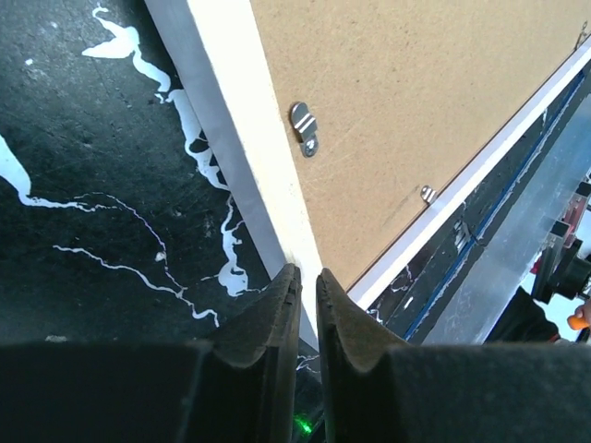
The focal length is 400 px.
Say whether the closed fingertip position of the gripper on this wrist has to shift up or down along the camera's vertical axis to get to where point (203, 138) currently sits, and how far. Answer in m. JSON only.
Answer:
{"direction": "up", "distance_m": 0.044}

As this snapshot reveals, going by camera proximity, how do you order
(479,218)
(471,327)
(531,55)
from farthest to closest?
(471,327) → (479,218) → (531,55)

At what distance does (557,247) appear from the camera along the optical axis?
0.819 metres

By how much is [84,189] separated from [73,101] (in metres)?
0.023

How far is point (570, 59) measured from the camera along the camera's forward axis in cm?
33.8

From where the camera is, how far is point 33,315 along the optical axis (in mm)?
110

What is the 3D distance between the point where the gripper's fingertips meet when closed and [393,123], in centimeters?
8.5

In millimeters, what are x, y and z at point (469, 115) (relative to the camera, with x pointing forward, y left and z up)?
(242, -108, 65)

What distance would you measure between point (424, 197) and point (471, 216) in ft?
0.451

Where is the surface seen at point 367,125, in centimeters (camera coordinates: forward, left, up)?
(17.0, -3.1, 4.1)

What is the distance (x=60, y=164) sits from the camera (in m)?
0.099

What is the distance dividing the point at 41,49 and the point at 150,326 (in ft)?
0.302

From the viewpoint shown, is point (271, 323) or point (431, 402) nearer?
point (431, 402)

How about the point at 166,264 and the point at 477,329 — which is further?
the point at 477,329

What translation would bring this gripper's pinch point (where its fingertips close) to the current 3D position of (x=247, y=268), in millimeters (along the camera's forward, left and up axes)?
(16, 24, 0)

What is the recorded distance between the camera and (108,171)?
0.108 metres

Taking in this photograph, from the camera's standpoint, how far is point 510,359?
0.105ft

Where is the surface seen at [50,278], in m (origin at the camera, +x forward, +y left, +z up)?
(0.109, 0.066, -0.015)

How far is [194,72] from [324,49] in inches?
1.96

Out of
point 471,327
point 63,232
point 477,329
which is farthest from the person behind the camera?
point 477,329

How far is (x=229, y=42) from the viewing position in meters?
0.100

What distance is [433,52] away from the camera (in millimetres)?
181

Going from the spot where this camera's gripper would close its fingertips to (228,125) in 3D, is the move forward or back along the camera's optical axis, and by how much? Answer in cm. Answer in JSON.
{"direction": "back", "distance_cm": 3.7}

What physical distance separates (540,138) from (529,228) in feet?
0.781

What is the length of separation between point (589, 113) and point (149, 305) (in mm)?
643

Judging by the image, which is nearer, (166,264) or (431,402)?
(431,402)

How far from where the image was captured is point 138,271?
129mm
